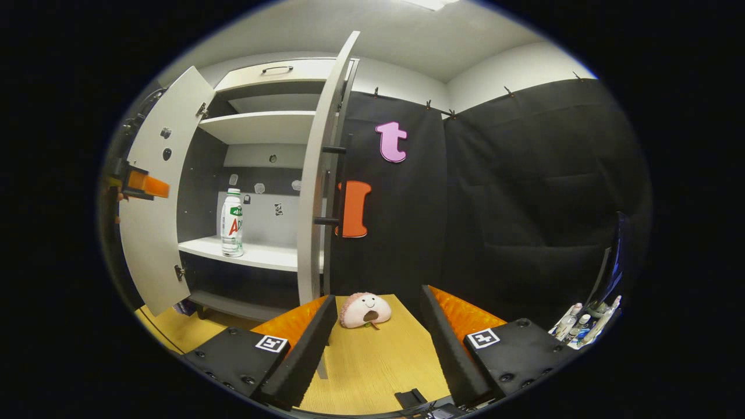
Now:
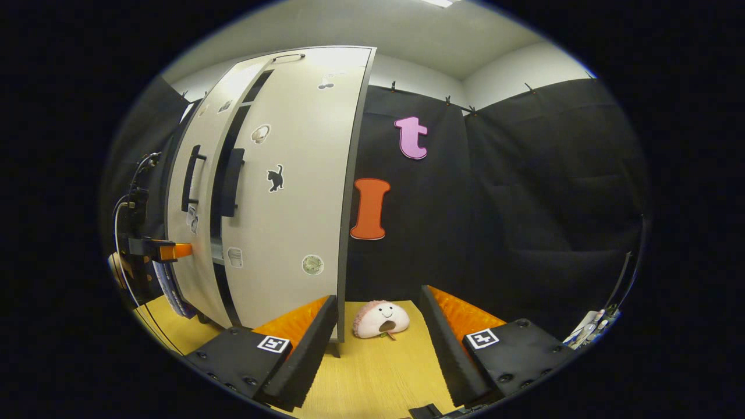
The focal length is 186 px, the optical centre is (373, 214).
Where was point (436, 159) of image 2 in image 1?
[414, 162]
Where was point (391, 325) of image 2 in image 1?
[374, 314]
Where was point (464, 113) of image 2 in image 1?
[444, 116]
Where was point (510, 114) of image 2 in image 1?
[488, 117]
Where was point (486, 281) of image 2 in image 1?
[464, 276]
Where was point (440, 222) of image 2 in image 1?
[419, 220]
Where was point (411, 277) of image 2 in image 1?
[392, 272]
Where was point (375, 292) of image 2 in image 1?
[358, 285]
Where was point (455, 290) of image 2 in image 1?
[435, 284]
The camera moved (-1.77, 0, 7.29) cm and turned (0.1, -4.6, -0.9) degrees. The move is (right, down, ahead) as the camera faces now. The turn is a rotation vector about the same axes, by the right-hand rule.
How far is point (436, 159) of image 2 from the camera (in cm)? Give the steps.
Match in image 1: (414, 162)
Lens distortion: too large to triangulate
Depth by eye ≈ 100.1 cm
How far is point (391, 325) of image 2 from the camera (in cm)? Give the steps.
Match in image 1: (374, 314)
Lens distortion: too large to triangulate
Depth by eye ≈ 55.4 cm
